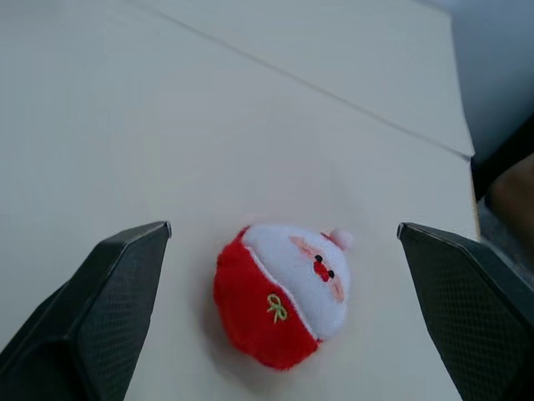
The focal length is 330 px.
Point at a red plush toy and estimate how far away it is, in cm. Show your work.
Position in the image: (280, 286)
Edge pixels: (275, 368), (286, 226)
Size in the image = √((286 − 275)² + (368 − 226)²) = 142 px
Physical size ≈ 6.5 cm
Depth = focal length × physical size ÷ size in the image = 330 × 6.5 ÷ 142 = 15.1 cm
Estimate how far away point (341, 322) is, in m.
0.146
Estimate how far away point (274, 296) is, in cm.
14.1
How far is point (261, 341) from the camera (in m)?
0.140
